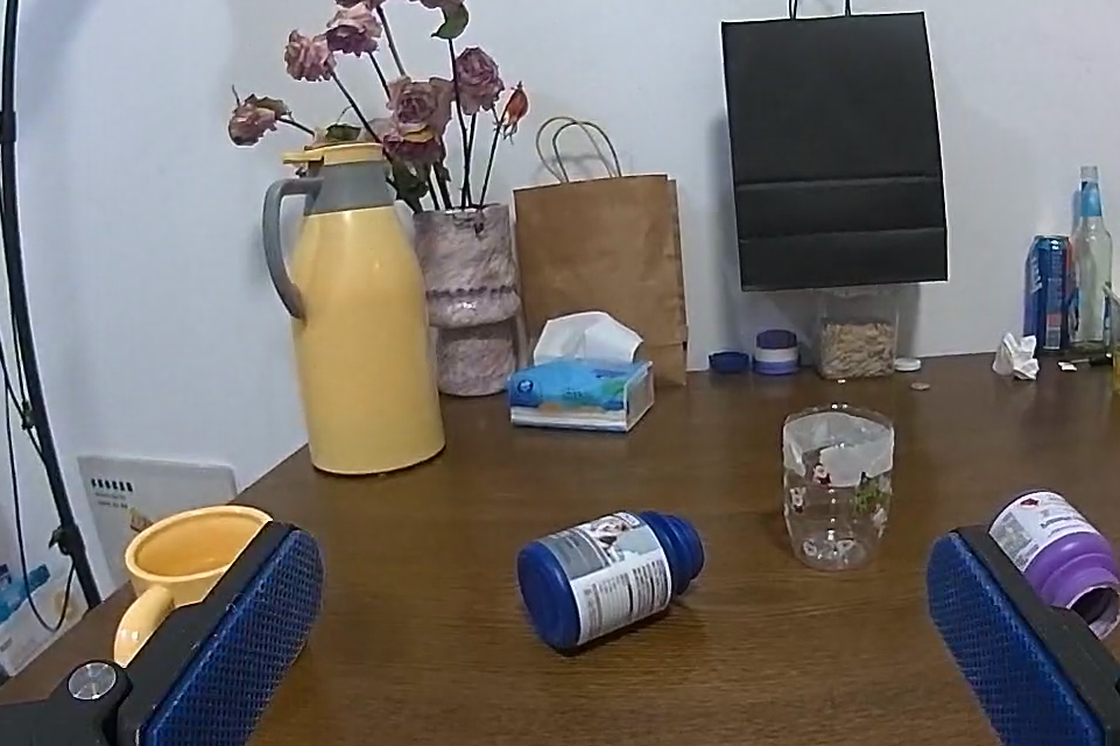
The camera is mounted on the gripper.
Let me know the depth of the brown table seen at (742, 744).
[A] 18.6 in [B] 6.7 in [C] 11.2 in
C
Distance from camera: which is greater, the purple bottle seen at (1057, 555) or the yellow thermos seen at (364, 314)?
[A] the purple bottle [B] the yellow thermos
B
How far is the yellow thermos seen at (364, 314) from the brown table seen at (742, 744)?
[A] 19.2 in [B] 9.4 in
A
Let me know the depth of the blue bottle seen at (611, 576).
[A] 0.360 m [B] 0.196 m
A
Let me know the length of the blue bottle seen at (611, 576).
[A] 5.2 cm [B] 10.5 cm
B
